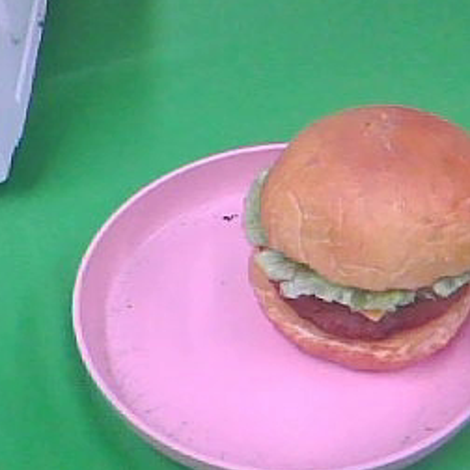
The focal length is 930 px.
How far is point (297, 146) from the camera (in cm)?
39.8
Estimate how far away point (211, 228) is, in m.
0.500
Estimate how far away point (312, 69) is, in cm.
60.4
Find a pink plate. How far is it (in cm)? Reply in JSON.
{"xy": [181, 351], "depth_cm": 44.6}
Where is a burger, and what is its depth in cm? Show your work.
Location: (377, 217)
Endpoints: (317, 357), (416, 111)
Size in pixels = √((416 - 317)² + (357 - 111)²) = 265 px
Physical size ≈ 11.4 cm
Depth = focal length · physical size / size in pixels = 930 · 11.4 / 265 = 40.0 cm
